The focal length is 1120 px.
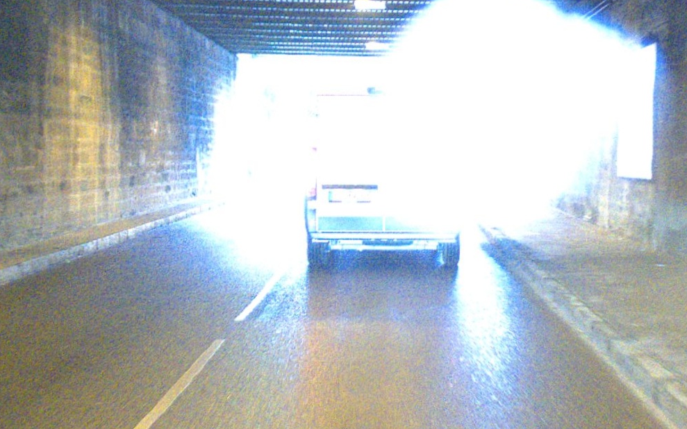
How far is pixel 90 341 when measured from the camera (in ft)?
29.6

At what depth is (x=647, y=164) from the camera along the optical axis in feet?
51.6

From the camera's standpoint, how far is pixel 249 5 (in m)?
25.3

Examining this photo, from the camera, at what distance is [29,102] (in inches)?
617

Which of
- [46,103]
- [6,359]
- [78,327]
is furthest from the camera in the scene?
[46,103]

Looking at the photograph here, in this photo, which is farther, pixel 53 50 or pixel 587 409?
pixel 53 50

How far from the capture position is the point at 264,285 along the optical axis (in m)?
12.3

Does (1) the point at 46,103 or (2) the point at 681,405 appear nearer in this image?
(2) the point at 681,405

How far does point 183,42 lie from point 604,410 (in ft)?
71.0

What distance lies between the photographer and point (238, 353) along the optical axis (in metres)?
8.45

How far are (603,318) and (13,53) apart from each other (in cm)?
941

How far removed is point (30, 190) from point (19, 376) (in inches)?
331

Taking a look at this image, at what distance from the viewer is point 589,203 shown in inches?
816

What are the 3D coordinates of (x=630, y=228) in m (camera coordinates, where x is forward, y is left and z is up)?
(16.84, -4.36, -0.22)

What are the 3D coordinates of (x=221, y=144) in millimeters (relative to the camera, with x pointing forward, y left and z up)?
(32385, 3478, 1904)

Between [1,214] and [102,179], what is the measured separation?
15.7 ft

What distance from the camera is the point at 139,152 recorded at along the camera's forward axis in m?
22.2

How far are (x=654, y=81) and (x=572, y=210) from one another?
7357 millimetres

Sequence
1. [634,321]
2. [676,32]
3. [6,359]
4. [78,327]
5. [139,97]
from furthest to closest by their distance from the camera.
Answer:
[139,97] → [676,32] → [78,327] → [634,321] → [6,359]

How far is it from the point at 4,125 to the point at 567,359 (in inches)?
362

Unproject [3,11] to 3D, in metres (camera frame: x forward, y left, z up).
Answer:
(14.80, 4.39, 2.51)

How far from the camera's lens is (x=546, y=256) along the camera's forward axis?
45.6 feet

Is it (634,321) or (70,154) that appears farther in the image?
(70,154)
